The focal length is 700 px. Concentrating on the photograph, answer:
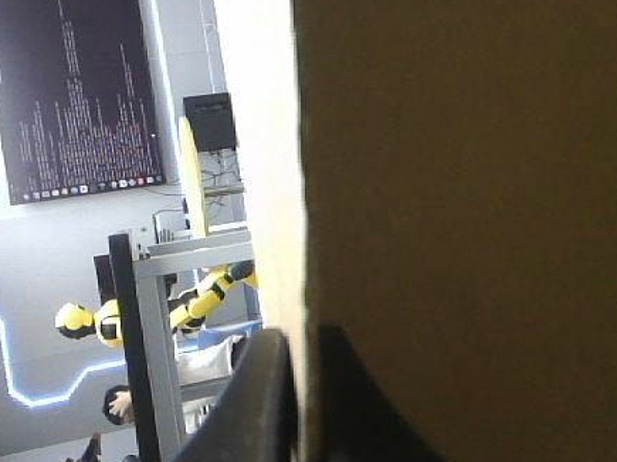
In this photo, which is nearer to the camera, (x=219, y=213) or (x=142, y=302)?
(x=142, y=302)

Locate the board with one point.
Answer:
[525, 175]

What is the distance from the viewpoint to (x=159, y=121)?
5.632m

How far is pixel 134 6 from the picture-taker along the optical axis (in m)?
5.517

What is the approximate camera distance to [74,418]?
5650mm

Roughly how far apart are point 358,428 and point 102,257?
5.664 metres

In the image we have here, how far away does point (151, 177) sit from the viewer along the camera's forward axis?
5.635m

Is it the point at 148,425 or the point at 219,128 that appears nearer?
the point at 148,425

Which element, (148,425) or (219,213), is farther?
(219,213)

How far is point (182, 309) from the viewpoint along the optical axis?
3.282 m

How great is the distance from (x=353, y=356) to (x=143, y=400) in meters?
1.679

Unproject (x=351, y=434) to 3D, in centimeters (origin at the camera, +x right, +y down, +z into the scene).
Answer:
(0.5, 2.4, 8.4)

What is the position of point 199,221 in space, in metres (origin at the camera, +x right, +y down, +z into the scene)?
(-0.516, -0.044, 3.300)

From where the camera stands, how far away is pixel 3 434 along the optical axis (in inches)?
218.24

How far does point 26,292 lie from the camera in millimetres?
5504

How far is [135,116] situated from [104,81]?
0.365m

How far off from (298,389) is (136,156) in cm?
569.9

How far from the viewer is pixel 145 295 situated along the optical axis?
5.593 ft
